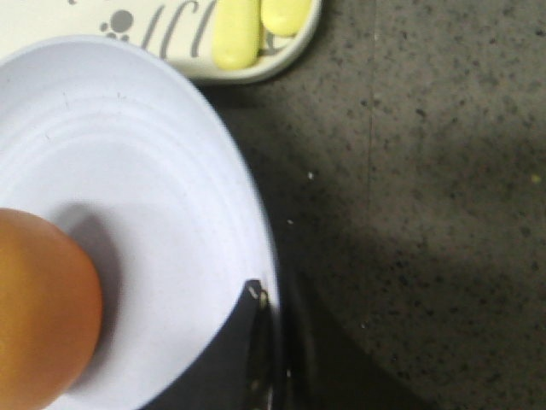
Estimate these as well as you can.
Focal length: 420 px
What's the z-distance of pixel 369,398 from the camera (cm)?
About 6.3 centimetres
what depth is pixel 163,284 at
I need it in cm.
About 15.7 centimetres
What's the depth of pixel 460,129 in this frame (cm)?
About 15.6 centimetres
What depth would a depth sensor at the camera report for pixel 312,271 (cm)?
About 16.1 centimetres
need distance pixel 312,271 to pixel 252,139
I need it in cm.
About 6.1 centimetres
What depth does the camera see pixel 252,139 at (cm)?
About 18.1 centimetres
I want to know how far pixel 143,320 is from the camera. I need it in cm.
About 15.8 centimetres
